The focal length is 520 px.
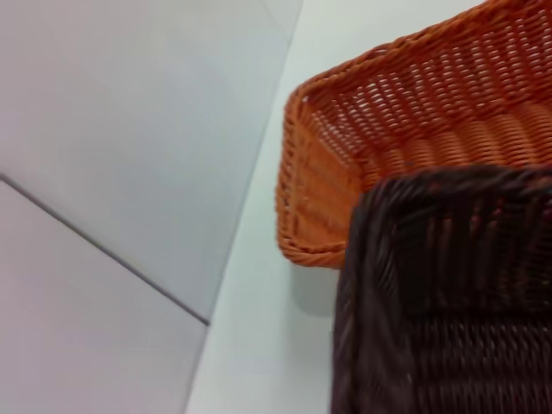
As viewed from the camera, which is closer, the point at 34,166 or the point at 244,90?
the point at 34,166

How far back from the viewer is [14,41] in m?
0.343

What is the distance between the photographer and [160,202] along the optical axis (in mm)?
450

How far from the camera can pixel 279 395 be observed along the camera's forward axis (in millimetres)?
411

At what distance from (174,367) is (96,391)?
3.20 inches

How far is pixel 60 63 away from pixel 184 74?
0.441 ft

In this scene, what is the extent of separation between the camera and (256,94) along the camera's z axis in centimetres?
59.3

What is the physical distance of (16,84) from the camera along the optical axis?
1.124 feet

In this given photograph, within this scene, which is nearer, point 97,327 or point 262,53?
point 97,327

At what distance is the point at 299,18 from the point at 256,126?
0.638 feet

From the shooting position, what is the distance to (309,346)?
420 mm

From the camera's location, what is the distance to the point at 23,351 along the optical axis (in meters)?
0.336

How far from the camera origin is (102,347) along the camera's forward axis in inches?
15.27

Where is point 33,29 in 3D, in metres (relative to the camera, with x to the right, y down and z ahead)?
(-0.159, -0.121, 0.356)

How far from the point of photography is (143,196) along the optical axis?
1.418 ft

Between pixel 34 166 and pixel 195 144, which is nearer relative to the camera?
pixel 34 166

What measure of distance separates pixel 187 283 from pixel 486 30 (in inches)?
12.77

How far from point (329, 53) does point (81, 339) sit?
41.3 cm

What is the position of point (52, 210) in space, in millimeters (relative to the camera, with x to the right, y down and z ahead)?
(-148, 0, 359)

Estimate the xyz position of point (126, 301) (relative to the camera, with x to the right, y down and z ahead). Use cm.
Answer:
(-11.2, 7.2, 40.9)

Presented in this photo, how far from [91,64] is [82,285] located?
0.165 metres
